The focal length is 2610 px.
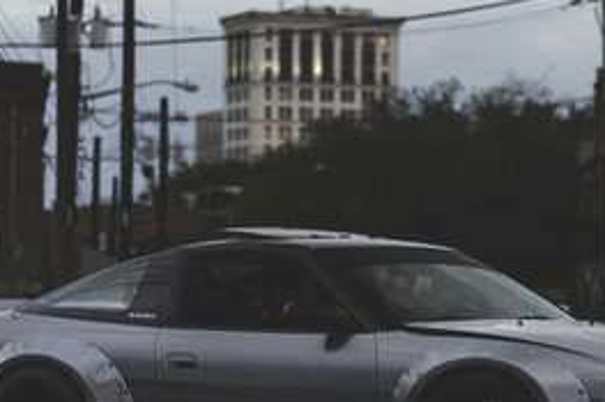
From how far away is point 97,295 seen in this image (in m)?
13.4

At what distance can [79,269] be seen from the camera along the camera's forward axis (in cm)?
5867

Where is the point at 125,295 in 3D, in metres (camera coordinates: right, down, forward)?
(-0.90, 0.48, 13.35)

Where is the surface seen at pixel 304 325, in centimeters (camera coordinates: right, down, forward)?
(1, 60, 1262)

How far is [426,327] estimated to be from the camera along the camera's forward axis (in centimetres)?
1228

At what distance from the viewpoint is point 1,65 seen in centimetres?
7878

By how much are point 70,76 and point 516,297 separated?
40.9 m

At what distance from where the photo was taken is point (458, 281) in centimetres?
1298

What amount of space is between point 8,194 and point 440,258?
65.8 meters

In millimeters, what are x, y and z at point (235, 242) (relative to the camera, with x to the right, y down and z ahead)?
(-339, 211, 13323)

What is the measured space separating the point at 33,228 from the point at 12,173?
2.10 meters

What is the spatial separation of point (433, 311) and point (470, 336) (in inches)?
18.4

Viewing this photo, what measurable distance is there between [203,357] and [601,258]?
5743cm

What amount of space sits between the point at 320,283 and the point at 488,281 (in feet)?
3.11

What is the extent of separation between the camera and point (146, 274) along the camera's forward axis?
1338 centimetres

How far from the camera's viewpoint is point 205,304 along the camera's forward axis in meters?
13.1

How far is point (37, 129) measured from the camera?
260 feet

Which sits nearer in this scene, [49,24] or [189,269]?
[189,269]

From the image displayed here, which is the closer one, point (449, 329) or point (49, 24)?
point (449, 329)

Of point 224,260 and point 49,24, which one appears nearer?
point 224,260

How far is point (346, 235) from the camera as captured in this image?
43.9 ft
